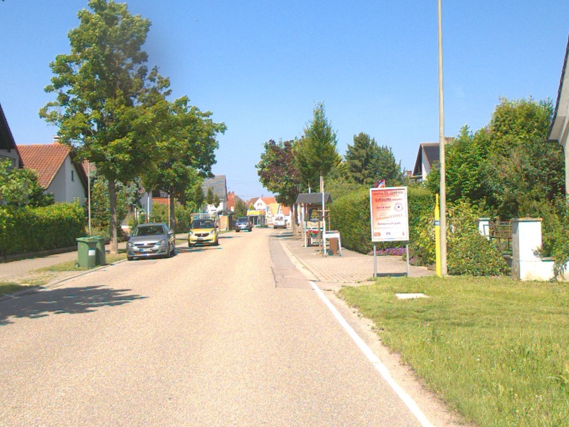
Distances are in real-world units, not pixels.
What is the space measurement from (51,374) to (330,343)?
3458 mm

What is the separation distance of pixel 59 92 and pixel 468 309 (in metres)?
27.7

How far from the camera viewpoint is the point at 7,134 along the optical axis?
127ft

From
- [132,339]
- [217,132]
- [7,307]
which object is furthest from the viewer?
[217,132]

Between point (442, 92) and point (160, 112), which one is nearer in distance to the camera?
point (442, 92)

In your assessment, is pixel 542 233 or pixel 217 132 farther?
pixel 217 132

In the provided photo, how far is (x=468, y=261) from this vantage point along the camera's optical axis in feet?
60.5

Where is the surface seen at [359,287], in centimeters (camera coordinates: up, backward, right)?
(-149, -1570, 159)

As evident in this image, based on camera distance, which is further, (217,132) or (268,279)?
(217,132)

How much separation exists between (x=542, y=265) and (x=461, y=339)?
10.5m

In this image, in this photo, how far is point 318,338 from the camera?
9.69 metres

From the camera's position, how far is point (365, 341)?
9.56 m

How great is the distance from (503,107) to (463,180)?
3.76 meters

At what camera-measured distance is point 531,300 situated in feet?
43.8

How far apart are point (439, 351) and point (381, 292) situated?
7.28 metres

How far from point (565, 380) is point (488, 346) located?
6.73ft

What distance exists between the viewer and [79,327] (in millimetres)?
10801

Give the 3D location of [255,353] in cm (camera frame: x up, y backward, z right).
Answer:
(-154, -857, -33)

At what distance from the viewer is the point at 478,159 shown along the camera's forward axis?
30764 mm

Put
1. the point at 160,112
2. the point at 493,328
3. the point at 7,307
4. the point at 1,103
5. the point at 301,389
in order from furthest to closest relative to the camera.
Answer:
the point at 1,103 → the point at 160,112 → the point at 7,307 → the point at 493,328 → the point at 301,389

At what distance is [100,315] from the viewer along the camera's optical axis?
12195mm

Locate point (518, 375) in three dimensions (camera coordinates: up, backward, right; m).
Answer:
(-1.32, -6.31, 1.99)

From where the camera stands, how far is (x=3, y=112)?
37738 mm
